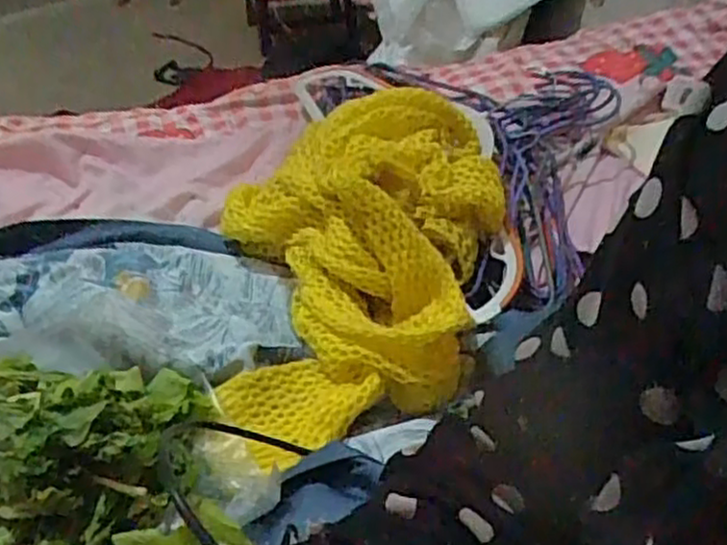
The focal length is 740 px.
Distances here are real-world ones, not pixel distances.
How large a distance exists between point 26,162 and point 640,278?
690mm

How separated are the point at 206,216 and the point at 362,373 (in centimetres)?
25.8

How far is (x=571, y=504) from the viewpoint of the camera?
254 mm

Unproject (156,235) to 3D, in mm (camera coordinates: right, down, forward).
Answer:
(-184, -32, 654)

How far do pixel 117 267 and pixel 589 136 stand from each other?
471mm

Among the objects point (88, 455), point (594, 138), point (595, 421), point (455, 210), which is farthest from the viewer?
point (594, 138)

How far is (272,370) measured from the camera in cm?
51.2

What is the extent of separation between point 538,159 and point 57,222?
459mm

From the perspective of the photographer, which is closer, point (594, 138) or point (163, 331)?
point (163, 331)

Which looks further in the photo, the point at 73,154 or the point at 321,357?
the point at 73,154

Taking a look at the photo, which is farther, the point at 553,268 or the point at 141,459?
the point at 553,268

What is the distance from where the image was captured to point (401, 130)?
0.653 metres

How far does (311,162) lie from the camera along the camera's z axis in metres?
0.615

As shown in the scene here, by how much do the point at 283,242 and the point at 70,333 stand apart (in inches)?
7.22

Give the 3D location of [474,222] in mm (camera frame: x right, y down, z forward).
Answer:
(88, -40, 593)

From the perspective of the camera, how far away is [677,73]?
90.1cm

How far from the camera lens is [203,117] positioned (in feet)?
2.830

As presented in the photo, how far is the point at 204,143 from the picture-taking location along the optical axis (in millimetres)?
810

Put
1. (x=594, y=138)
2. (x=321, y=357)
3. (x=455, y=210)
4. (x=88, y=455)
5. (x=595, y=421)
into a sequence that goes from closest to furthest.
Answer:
(x=595, y=421), (x=88, y=455), (x=321, y=357), (x=455, y=210), (x=594, y=138)

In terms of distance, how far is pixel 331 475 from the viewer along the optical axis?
42.7cm

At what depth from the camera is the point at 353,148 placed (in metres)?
0.616

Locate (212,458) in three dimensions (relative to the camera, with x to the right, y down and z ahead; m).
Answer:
(-0.094, 0.116, 0.452)

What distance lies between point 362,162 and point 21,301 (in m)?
0.282
